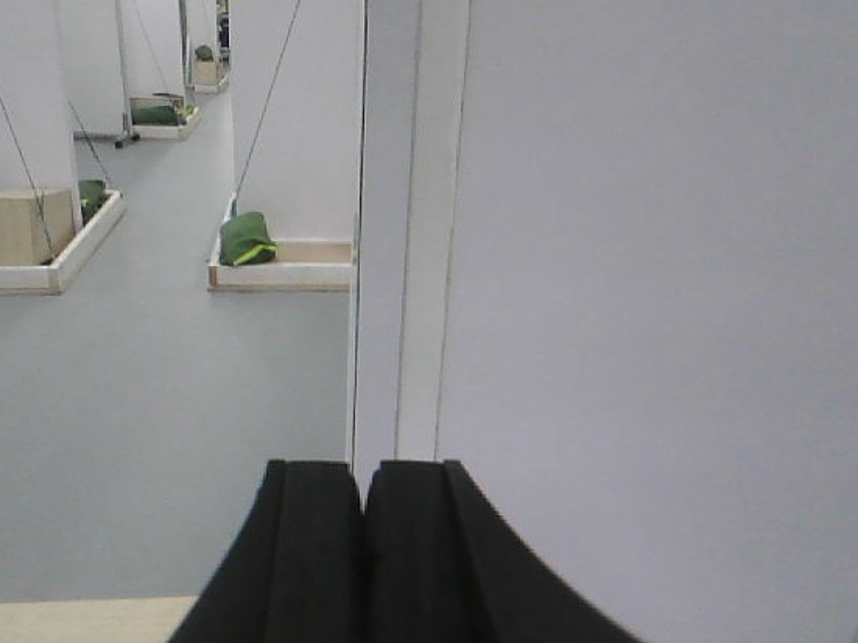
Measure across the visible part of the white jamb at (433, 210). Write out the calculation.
Physical size ≈ 2.9 cm
Edge pixels: (410, 209), (454, 212)
Apparent size = sqrt((454 - 410)^2 + (212 - 209)^2) = 44 px
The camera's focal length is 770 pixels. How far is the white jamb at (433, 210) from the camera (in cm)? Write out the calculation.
Depth = focal length * physical size / apparent size = 770 * 2.9 / 44 = 50.8 cm
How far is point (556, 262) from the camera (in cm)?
54.2
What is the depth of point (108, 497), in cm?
212.8
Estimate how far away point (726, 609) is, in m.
0.675
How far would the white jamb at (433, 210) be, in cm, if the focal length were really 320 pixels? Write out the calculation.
Depth = focal length * physical size / apparent size = 320 * 2.9 / 44 = 21.1 cm
